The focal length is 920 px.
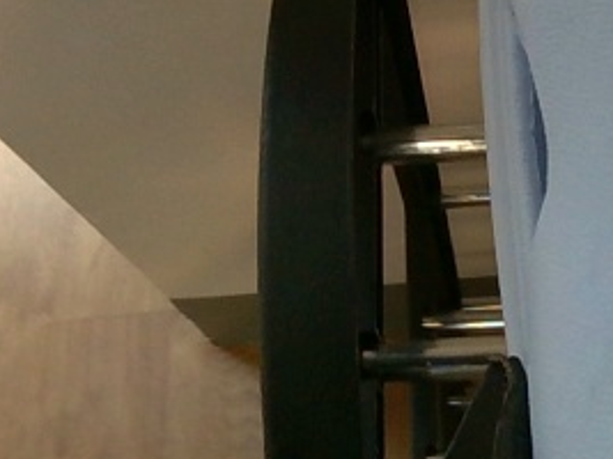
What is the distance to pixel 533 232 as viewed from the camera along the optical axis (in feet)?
0.248

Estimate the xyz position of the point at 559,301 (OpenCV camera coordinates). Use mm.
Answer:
(20, 6, 70)

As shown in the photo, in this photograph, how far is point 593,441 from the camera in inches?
2.61

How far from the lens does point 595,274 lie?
0.217 feet

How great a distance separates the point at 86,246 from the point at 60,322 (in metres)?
0.068

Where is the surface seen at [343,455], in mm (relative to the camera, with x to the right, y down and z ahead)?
(6, 36, 147)

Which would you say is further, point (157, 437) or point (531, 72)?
point (157, 437)

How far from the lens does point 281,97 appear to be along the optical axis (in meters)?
0.162

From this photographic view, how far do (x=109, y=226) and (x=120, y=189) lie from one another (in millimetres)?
49

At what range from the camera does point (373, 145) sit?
17.3 centimetres

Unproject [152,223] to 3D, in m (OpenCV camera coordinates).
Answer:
(-0.084, -0.004, 0.533)

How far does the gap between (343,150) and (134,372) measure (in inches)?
25.17

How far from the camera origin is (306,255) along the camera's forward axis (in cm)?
15.2

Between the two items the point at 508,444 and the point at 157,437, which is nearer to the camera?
the point at 508,444

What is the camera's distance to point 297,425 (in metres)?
0.147

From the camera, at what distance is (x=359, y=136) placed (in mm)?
163

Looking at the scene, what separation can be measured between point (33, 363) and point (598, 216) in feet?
2.524

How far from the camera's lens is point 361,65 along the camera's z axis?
0.173 m

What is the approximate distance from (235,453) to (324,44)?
0.597 metres
